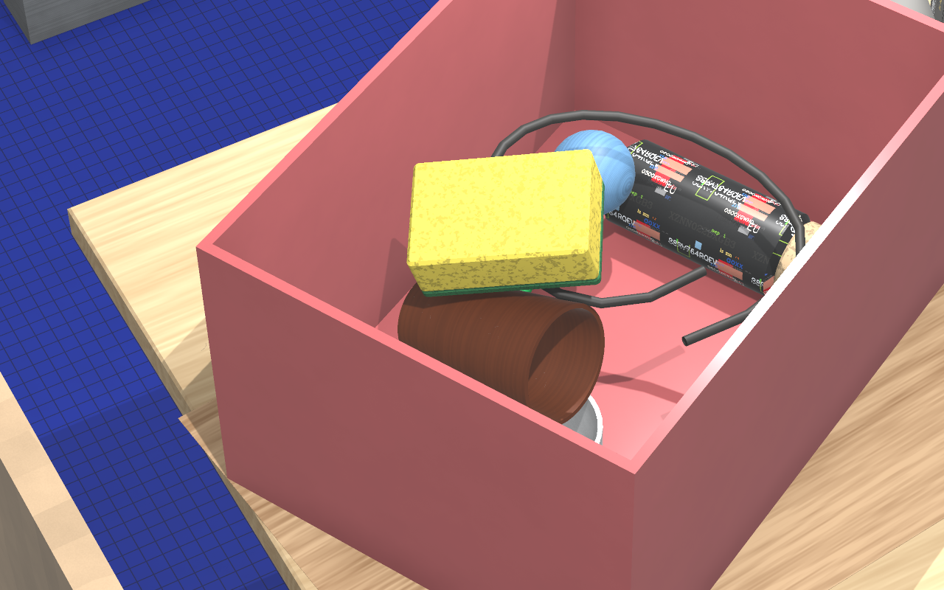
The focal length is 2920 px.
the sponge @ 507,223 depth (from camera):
1.71 m.
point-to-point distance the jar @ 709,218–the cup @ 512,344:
0.25 m.
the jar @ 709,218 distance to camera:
1.92 m.
